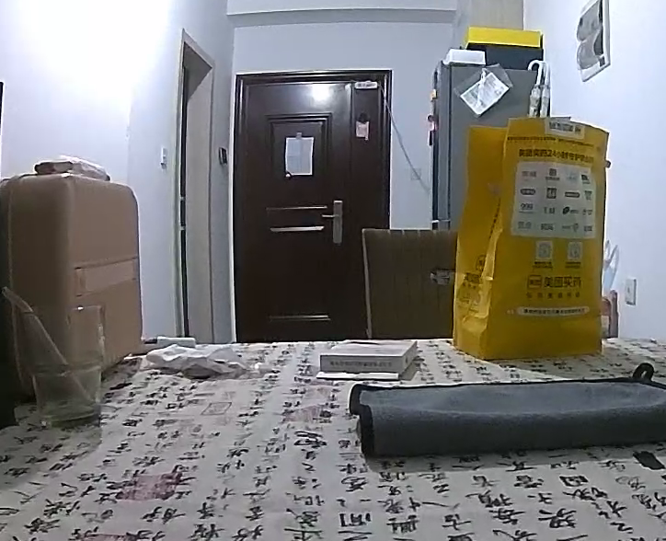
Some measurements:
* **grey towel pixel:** (539, 417)
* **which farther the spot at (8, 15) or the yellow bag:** The spot at (8, 15)
